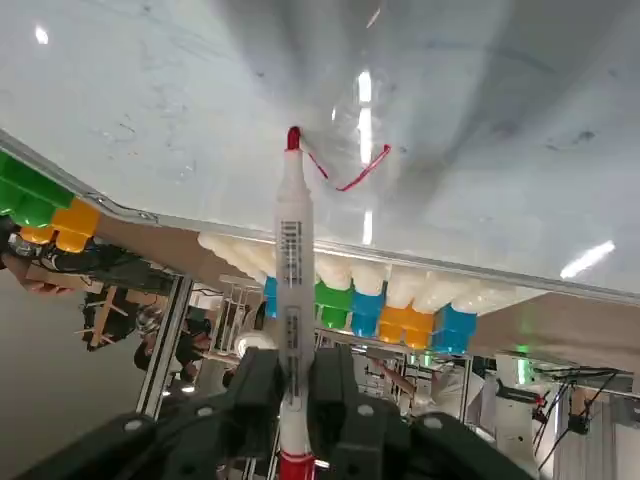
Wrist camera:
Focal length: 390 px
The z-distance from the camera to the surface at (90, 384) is 151.9 in.
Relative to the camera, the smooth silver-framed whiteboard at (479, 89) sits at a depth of 4.1 in.
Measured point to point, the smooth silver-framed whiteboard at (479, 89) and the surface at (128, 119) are 5.4 in apart.
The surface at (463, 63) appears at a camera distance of 3.9 in.
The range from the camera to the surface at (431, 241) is 9.0 in.
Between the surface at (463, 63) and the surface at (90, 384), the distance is 184.4 in.
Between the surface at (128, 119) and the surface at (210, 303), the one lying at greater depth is the surface at (210, 303).
